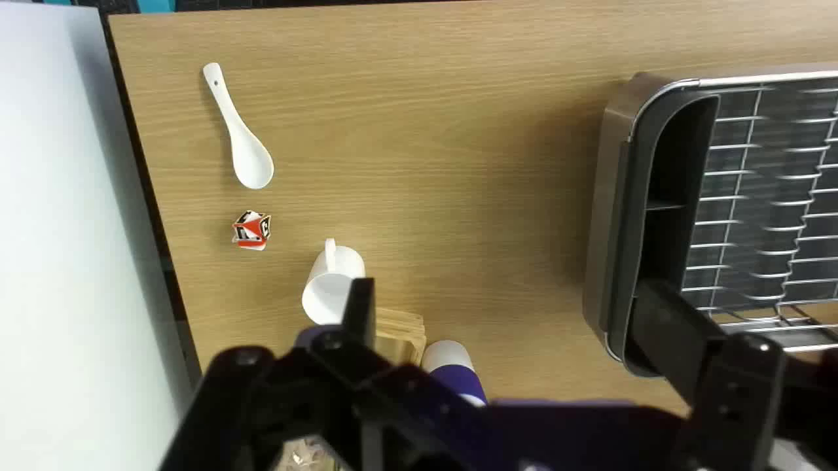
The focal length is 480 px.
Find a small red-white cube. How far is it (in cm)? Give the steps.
Position in the image: (252, 229)
Edges: (250, 249), (252, 210)
Size in the image = sqrt((252 - 250)^2 + (249 - 210)^2) = 39 px
Actual size ≈ 4.5 cm
Distance = focal length * actual size / size in the image = 480 * 4.5 / 39 = 55.4 cm
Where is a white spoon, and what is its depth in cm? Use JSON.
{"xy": [245, 147], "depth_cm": 54.2}
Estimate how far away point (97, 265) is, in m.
0.600
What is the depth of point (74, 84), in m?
0.558
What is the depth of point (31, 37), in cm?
49.6
